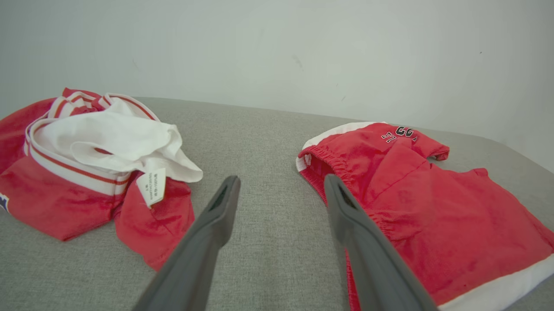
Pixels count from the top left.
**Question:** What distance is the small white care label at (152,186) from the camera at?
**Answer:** 15.0 cm

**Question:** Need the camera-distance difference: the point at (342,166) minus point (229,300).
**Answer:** 6.6 cm

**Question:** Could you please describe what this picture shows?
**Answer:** Two gripper fingers reach over a grey surface with crumpled red and white clothing lying on the left and right, in front of a pale wall.

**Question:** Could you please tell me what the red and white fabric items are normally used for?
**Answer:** Wearing as clothing.

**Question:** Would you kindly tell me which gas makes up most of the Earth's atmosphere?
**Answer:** Nitrogen.

